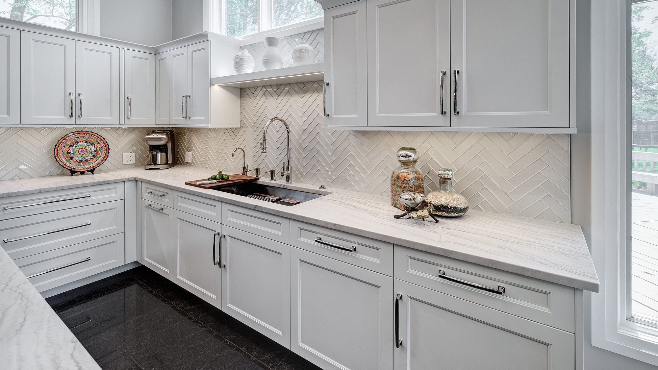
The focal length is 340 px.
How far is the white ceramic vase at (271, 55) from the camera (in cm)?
259.4
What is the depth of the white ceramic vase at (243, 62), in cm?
285.0
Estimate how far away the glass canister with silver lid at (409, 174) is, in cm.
187.6
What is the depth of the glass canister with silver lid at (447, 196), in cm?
173.7
